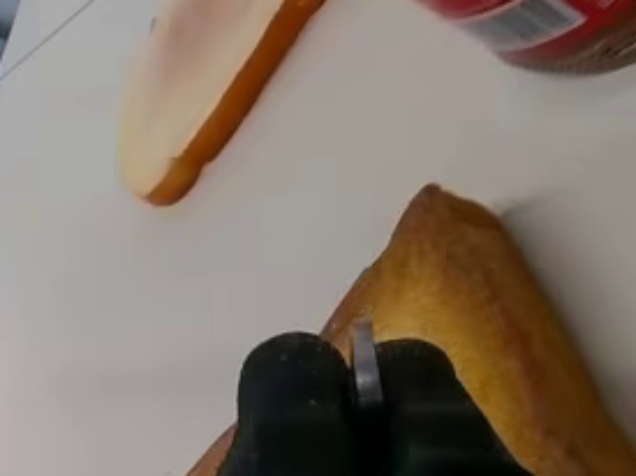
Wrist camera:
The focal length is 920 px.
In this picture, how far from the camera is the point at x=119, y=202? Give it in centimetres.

37.6 cm.

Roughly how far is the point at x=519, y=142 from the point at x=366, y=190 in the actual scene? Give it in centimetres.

4.8 cm.

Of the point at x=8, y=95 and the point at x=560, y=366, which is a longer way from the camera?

The point at x=8, y=95.

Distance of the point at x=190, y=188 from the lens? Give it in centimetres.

32.1 cm.

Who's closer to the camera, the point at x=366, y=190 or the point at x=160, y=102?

The point at x=366, y=190.

